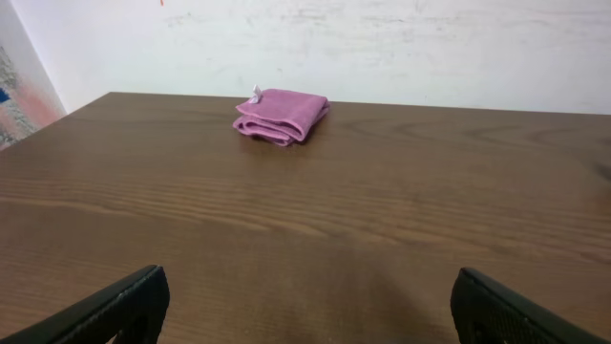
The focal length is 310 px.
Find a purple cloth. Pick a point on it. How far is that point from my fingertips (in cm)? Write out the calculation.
Where the fingertips would meet: pixel (305, 282), depth ~ 9.5 cm
Purple cloth: pixel (279, 119), depth ~ 45.1 cm
Forward = object depth - fingertip depth = 45.1 - 9.5 = 35.6 cm
Right of the fingertips ~ -4.1 cm
Down from the fingertips ~ -11.0 cm
Distance = sqrt(forward**2 + right**2 + down**2) = sqrt(35.6**2 + (-4.1)**2 + (-11.0)**2) = 37.5 cm
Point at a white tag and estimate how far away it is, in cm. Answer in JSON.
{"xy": [255, 99], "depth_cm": 49.8}
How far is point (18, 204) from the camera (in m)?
0.373
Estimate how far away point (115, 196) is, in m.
0.382
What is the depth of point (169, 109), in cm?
59.9
